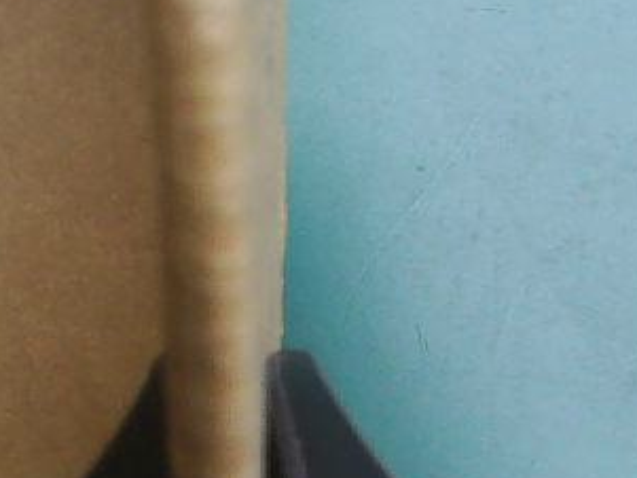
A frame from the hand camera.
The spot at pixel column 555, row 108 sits 13.8 inches from the camera.
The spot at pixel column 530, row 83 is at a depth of 13.8 inches.
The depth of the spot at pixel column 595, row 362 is 13.3 inches.
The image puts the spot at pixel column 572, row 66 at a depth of 13.8 inches.
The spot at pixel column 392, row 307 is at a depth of 13.5 inches.
